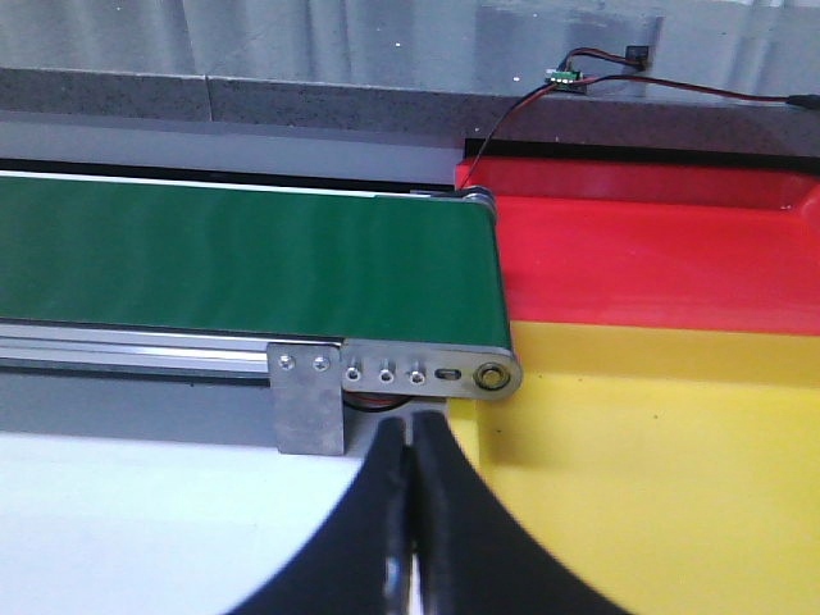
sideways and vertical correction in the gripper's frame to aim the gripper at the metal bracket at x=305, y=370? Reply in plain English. The in-plane displacement from the gripper axis to the metal bracket at x=305, y=370 amounts to 5 centimeters to the left and 6 centimeters down.
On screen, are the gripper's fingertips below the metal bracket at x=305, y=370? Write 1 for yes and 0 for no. 1.
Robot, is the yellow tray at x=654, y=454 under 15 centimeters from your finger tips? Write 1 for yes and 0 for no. 0
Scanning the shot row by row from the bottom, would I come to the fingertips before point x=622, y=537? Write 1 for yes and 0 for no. 0.
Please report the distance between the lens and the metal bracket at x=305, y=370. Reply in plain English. The depth of the metal bracket at x=305, y=370 is 29 centimeters.
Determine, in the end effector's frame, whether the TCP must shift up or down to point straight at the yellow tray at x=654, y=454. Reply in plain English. In the gripper's frame, pointing straight at the yellow tray at x=654, y=454 requires the gripper to move down.
